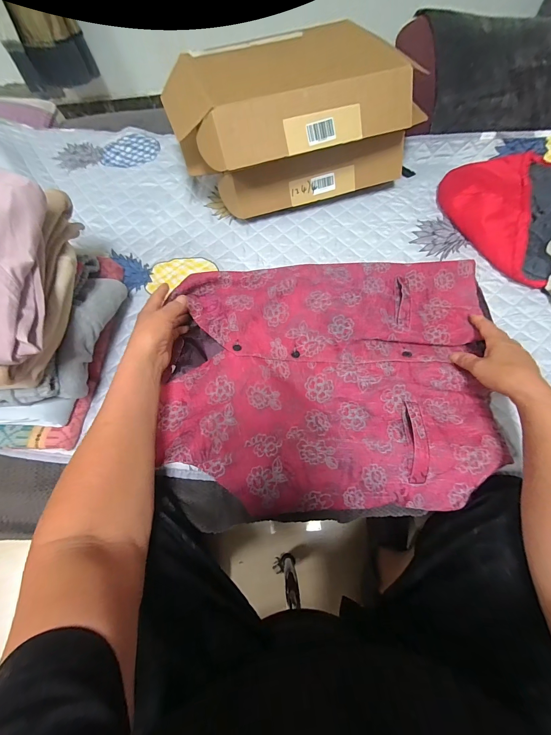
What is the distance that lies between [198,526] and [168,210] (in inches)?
25.56

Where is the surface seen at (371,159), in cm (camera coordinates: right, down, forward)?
(20.0, -43.3, 60.6)

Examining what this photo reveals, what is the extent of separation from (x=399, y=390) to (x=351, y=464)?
135 mm

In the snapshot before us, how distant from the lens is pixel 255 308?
512 mm

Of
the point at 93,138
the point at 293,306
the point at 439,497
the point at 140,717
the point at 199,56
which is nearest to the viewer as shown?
the point at 140,717

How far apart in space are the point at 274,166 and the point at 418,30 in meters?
0.582

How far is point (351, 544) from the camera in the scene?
29.51 inches

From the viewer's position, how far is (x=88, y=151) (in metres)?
0.780

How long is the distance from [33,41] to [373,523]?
231.8cm

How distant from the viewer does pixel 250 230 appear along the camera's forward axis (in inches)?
24.84

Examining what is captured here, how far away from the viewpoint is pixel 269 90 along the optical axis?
0.480 m

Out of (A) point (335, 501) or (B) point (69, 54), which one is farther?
(B) point (69, 54)

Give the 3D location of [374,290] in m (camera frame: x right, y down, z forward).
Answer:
(0.180, -0.140, 0.530)

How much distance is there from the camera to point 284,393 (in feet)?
1.480

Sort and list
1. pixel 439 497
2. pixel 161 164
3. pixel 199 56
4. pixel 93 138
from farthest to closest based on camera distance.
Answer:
pixel 93 138 → pixel 161 164 → pixel 199 56 → pixel 439 497

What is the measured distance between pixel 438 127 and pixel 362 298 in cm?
55.0

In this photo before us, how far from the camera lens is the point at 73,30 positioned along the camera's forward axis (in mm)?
1318

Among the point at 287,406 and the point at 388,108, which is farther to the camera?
the point at 388,108

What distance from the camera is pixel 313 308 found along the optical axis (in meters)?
0.511

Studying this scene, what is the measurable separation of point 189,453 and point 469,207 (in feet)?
2.305

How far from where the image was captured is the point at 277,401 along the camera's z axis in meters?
0.434

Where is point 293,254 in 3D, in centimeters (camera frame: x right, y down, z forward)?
(3.8, -23.3, 60.2)

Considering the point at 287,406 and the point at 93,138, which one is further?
the point at 93,138
